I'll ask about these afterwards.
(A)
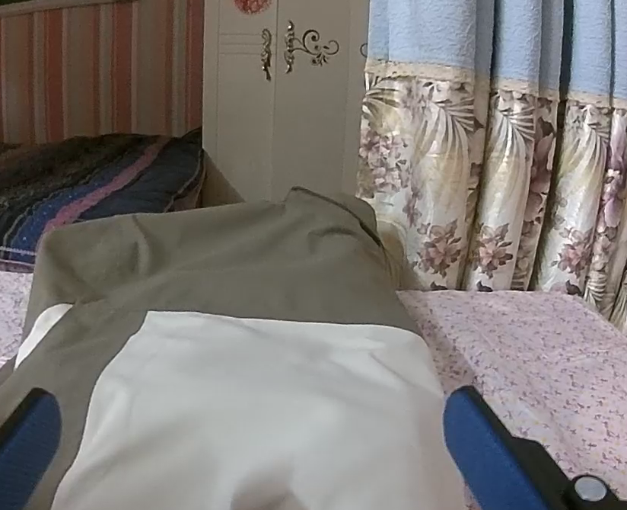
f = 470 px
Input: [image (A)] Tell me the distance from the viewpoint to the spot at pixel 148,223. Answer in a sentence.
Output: The image puts the spot at pixel 148,223 at a depth of 373 mm.
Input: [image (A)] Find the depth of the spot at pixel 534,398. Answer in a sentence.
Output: The spot at pixel 534,398 appears at a camera distance of 328 mm.
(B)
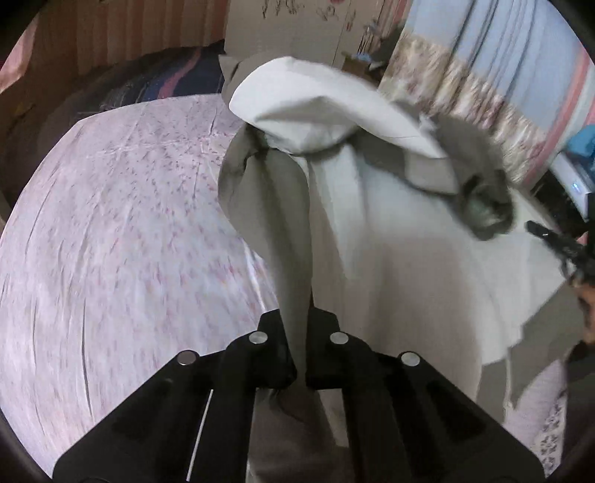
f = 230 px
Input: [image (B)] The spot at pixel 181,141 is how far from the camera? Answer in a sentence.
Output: The image puts the spot at pixel 181,141 at a depth of 247 mm.
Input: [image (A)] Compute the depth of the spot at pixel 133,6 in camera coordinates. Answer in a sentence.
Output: From where the picture was taken, the spot at pixel 133,6 is about 2656 mm away.
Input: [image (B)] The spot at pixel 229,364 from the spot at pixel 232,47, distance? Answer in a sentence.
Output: A string stretched from the spot at pixel 229,364 to the spot at pixel 232,47 would measure 2636 mm.
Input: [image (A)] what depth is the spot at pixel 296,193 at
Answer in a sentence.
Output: From where the picture was taken, the spot at pixel 296,193 is about 441 mm away.
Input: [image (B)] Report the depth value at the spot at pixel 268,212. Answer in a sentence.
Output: Along the camera's viewing axis, the spot at pixel 268,212 is 143 mm out.
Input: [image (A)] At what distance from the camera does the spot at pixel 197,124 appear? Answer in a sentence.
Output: The spot at pixel 197,124 appears at a camera distance of 3004 mm.
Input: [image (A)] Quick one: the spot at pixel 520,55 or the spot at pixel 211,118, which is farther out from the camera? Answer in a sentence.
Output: Between the spot at pixel 211,118 and the spot at pixel 520,55, the object deeper in the scene is the spot at pixel 211,118.
